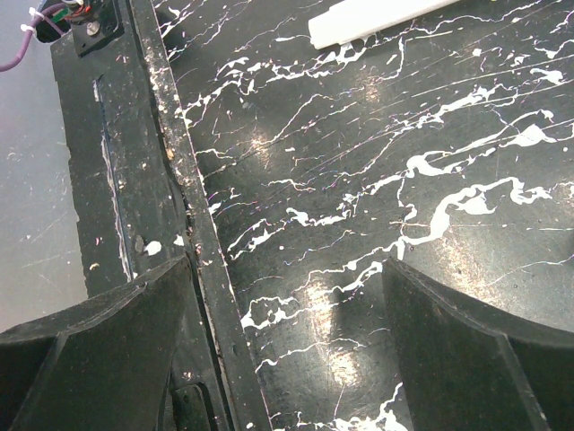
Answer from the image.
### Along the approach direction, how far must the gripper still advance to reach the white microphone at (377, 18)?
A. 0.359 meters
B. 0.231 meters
B

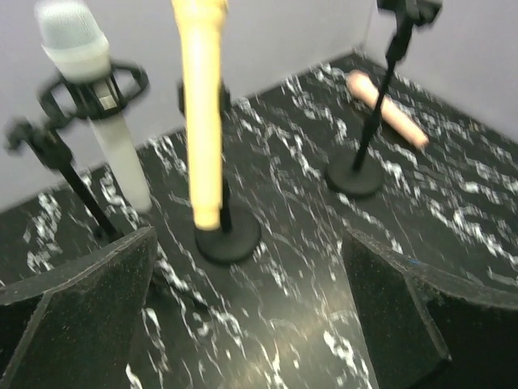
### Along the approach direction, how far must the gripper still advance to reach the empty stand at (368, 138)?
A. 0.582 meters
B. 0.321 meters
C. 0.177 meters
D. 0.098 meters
B

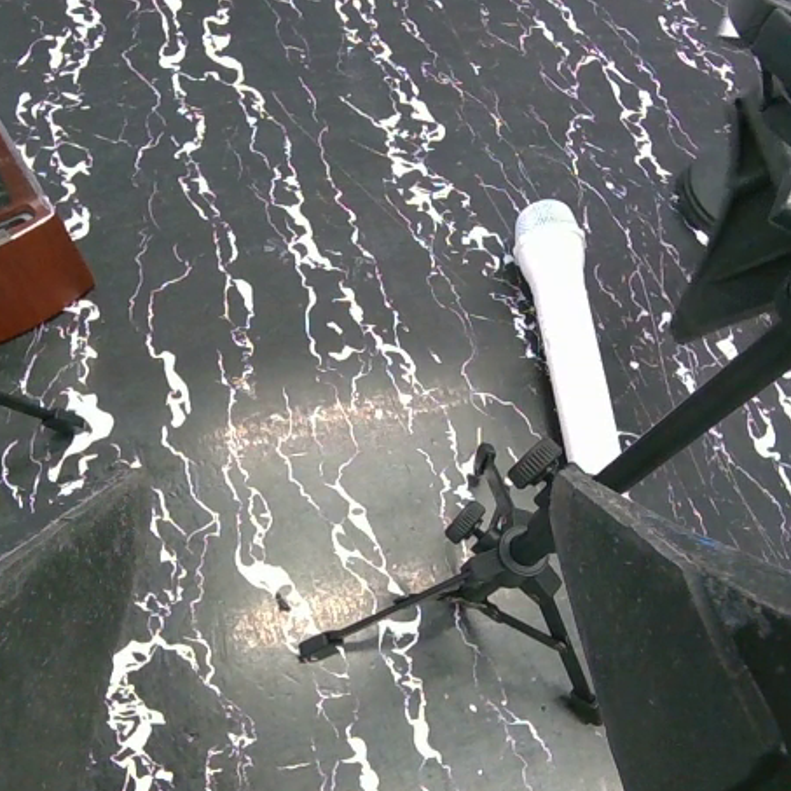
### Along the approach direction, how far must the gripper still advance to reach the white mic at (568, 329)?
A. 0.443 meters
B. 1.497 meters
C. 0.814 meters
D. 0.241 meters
D

